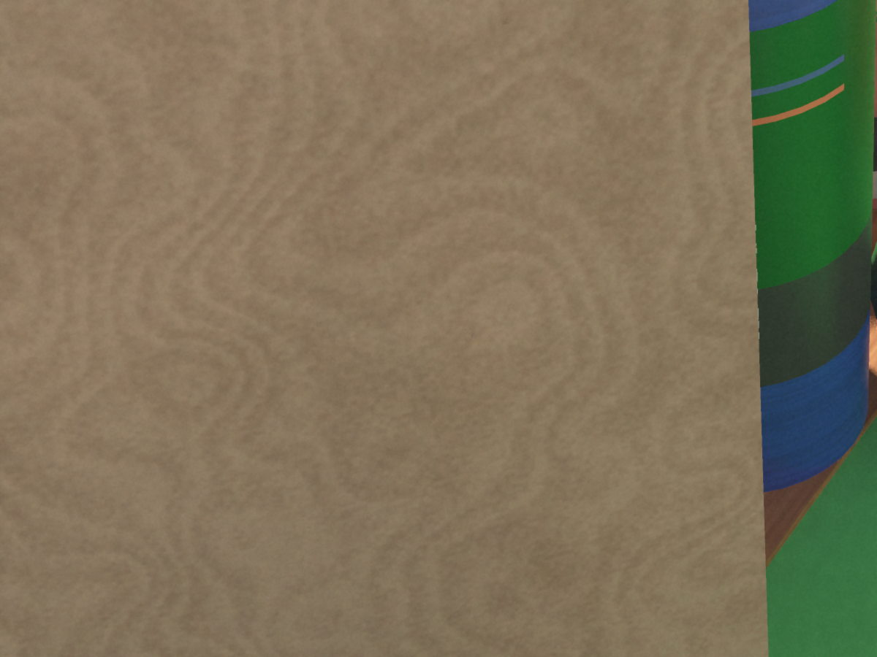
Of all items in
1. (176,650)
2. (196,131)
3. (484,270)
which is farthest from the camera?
(176,650)

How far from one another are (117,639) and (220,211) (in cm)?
9.1

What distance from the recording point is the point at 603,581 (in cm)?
36.4

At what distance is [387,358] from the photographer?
31.7 cm

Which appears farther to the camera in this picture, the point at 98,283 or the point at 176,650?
the point at 176,650

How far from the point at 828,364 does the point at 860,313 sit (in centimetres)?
1.6

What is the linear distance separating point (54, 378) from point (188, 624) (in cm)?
6.2

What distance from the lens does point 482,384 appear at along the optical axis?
32.6 cm

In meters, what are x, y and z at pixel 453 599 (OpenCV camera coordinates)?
(0.003, 0.049, 0.357)

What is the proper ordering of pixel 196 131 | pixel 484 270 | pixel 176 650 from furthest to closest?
pixel 176 650 > pixel 484 270 > pixel 196 131

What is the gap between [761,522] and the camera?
0.365 meters

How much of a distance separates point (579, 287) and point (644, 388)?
27 mm

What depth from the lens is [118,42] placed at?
0.270 m

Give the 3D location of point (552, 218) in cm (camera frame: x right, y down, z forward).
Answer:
(1.8, -1.7, 30.7)

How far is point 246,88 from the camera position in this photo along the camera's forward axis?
0.916ft

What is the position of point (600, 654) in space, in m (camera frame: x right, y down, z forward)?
(0.031, 0.062, 0.377)

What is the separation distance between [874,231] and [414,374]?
0.331m

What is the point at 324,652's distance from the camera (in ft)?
1.173

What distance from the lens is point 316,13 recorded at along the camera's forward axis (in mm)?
274

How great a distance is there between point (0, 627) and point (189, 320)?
0.230ft

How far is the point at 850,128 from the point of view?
477mm

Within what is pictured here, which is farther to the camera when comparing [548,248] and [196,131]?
[548,248]

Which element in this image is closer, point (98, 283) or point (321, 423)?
point (98, 283)
